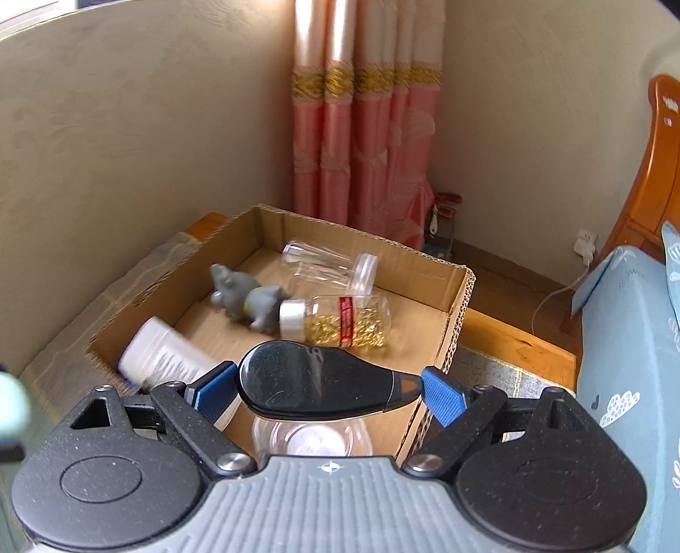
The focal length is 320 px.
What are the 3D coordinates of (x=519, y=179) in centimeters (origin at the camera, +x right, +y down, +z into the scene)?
(65.0, -35.8, 101.4)

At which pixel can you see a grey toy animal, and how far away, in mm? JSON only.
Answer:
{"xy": [248, 301], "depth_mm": 276}

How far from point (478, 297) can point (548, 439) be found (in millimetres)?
1201

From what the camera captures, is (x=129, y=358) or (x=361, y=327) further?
(x=361, y=327)

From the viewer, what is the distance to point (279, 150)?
625 millimetres

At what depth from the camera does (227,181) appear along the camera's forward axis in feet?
1.738

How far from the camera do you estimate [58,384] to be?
24.1 centimetres

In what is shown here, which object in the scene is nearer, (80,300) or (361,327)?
(361,327)

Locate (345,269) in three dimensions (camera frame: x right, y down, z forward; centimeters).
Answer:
(0.5, -0.7, 32.7)

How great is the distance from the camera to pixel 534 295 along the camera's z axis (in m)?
1.174

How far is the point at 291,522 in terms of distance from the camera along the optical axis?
39 mm

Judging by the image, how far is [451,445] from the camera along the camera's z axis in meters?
0.061

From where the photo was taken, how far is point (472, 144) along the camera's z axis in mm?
1033

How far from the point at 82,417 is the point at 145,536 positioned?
0.052 metres

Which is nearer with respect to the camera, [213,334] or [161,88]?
[213,334]

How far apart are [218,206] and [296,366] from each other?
0.476 m

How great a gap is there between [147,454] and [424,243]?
1.055 metres

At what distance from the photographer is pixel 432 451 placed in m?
0.059

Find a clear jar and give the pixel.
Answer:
(328, 269)
